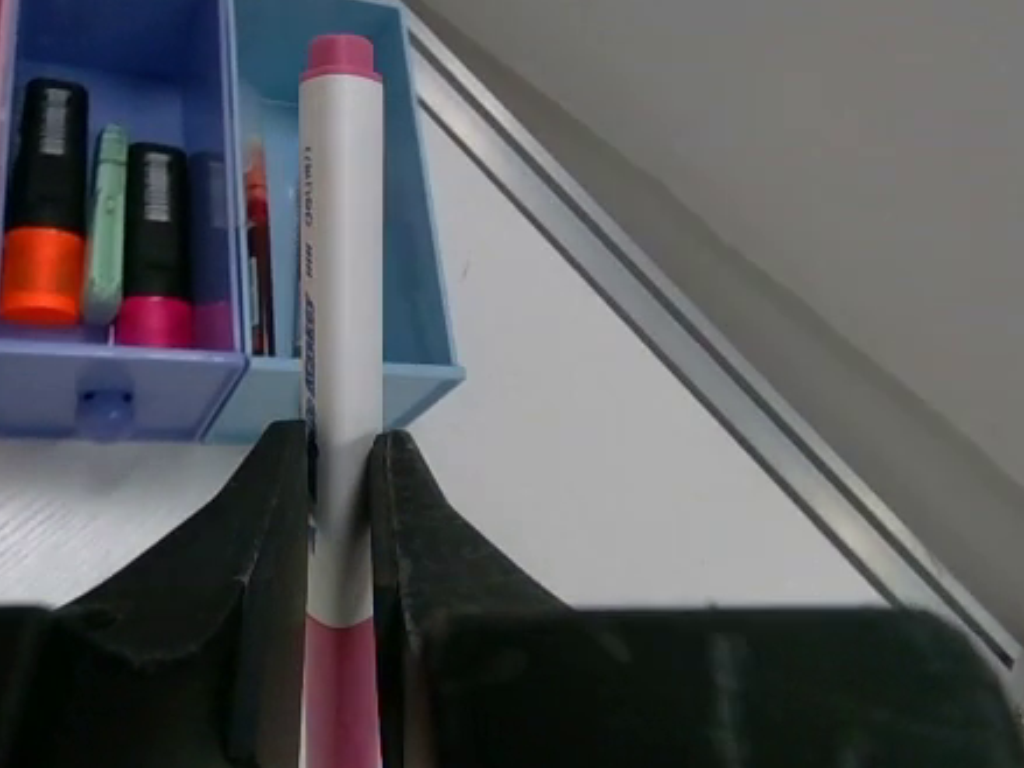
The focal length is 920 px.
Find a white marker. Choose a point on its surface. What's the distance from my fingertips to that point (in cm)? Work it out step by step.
Where the fingertips would meet: at (343, 446), depth ~ 14.9 cm
White marker: at (339, 87), depth ~ 13.5 cm
Forward = object depth - fingertip depth = 13.5 - 14.9 = -1.4 cm
Right of the fingertips ~ 0.0 cm
Down from the fingertips ~ -5.5 cm
Distance = sqrt(forward**2 + right**2 + down**2) = sqrt((-1.4)**2 + 0.0**2 + (-5.5)**2) = 5.7 cm
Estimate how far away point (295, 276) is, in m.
0.38
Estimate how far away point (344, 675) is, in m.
0.14
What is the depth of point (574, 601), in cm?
36.9
